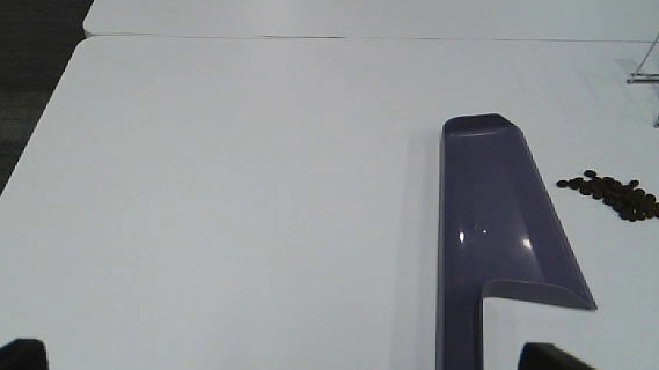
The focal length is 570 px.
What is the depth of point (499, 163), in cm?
50.7
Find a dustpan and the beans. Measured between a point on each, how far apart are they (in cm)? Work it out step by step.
Dustpan: pixel (497, 235), depth: about 45.8 cm
Beans: pixel (613, 192), depth: about 49.5 cm
Offset across the image: about 11.8 cm
Depth offset = 49.5 - 45.8 = 3.7 cm
Distance = sqrt(offset across the image^2 + depth offset^2) = sqrt(11.8^2 + 3.7^2) = 12.4 cm
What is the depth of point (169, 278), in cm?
44.3
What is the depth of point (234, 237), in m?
0.47
